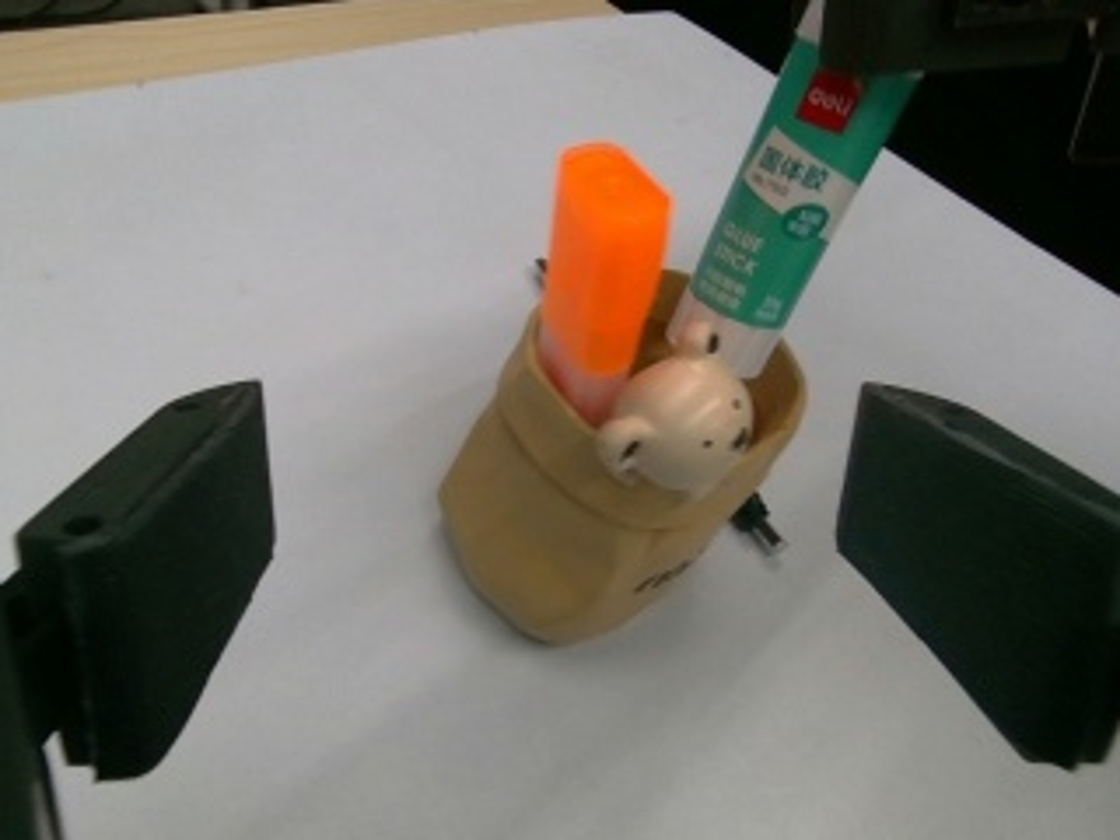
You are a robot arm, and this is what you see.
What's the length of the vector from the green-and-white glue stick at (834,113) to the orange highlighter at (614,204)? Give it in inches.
2.1 in

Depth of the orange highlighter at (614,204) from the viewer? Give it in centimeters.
13.1 cm

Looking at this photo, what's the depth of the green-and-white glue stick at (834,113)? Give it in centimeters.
14.9 cm

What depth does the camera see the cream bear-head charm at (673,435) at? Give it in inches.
5.6 in

